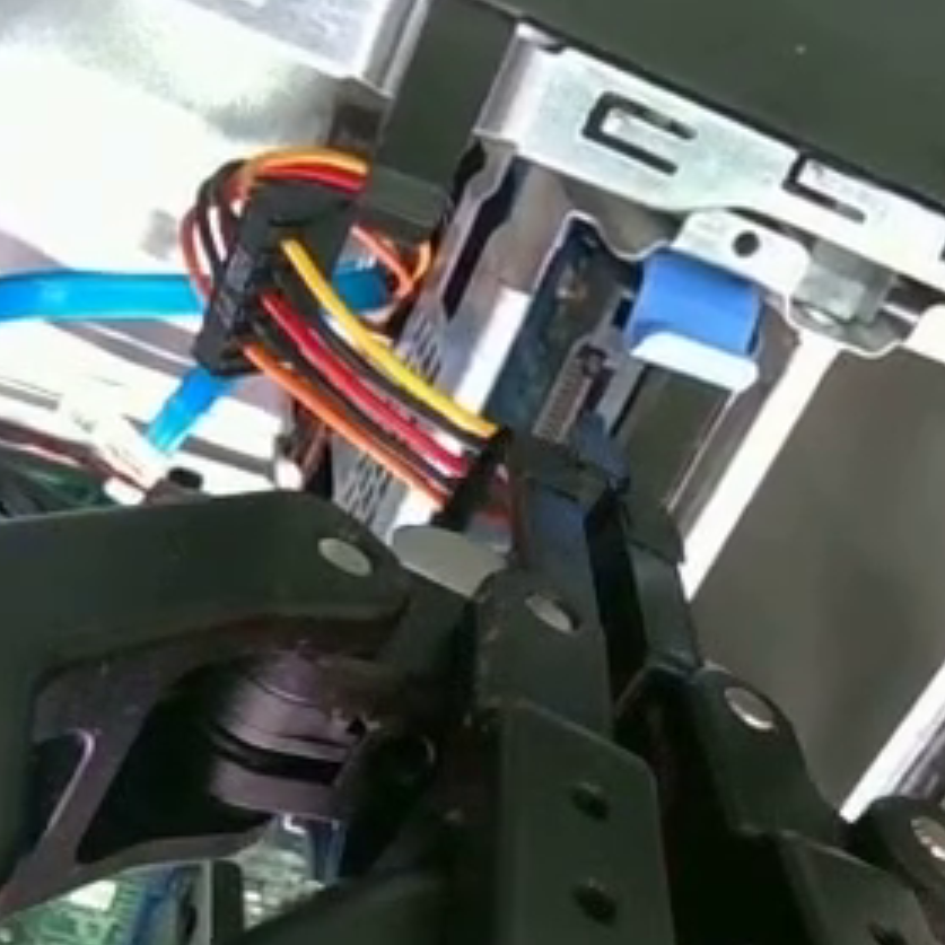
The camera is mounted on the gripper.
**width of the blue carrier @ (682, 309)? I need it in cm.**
1.7 cm.

